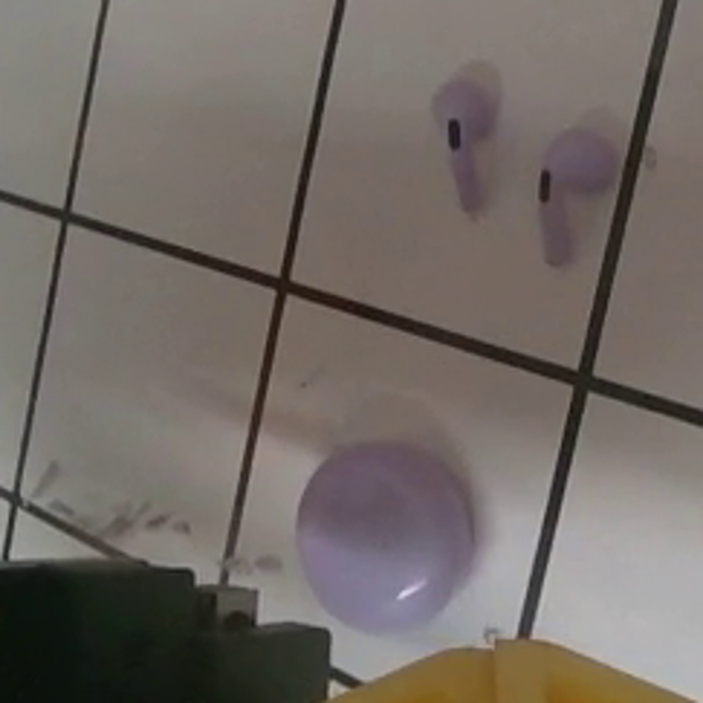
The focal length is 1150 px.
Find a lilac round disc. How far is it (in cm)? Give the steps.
Location: (392, 527)
Edges: (387, 441), (387, 632)
Span in the image = 632 - 441 = 191 px
True span ≈ 4.9 cm
Depth = focal length · true span / span in the image = 1150 · 4.9 / 191 = 29.5 cm
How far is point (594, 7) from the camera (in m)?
0.28
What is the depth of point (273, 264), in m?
0.33
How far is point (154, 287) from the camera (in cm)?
36.1
